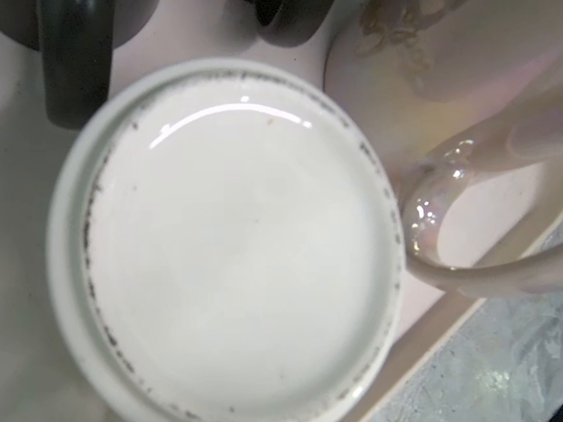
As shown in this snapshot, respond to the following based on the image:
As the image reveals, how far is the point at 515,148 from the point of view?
0.168m

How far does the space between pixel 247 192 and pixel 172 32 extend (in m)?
0.115

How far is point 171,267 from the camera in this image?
84 millimetres

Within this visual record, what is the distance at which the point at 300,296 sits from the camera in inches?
3.81

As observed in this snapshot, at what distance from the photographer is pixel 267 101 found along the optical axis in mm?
101

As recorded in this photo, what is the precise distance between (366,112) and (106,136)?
0.126 metres

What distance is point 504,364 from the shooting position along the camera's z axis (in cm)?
22.9

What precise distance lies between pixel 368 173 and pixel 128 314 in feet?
0.201

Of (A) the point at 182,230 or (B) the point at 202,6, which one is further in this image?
(B) the point at 202,6

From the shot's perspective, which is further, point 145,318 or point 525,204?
point 525,204

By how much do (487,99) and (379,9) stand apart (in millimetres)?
52

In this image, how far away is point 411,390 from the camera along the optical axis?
204 mm

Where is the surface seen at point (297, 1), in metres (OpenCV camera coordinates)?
(0.002, -0.058, 0.152)

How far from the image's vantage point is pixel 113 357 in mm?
76

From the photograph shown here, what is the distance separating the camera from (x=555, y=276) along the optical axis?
0.443 ft

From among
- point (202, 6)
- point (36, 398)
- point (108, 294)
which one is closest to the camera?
point (108, 294)

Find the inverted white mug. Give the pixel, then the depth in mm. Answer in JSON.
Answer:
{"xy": [232, 257], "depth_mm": 91}

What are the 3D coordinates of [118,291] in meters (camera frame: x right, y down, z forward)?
(-0.031, 0.014, 0.078)
